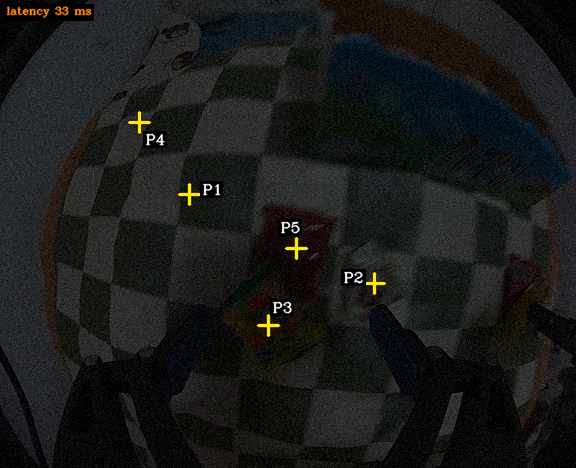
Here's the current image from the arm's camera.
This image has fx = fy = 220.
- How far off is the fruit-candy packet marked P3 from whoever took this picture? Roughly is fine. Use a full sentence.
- The distance between the lens and the fruit-candy packet marked P3 is 0.18 metres.
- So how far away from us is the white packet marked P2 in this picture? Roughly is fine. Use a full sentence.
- The camera sees the white packet marked P2 at a depth of 0.18 metres.
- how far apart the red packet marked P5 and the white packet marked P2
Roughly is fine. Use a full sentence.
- In the real scene, the red packet marked P5 and the white packet marked P2 are separated by 0.07 metres, point to point.
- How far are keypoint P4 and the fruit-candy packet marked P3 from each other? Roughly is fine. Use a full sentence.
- The segment joining keypoint P4 and the fruit-candy packet marked P3 has a length of 0.29 metres.
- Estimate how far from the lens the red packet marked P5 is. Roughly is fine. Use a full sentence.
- The distance from the camera to the red packet marked P5 comes out to 0.18 metres.
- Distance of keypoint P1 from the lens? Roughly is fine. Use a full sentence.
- From where the picture was taken, keypoint P1 is about 0.20 metres away.
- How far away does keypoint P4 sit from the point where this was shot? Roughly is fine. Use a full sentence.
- The distance between the lens and keypoint P4 is 0.20 metres.
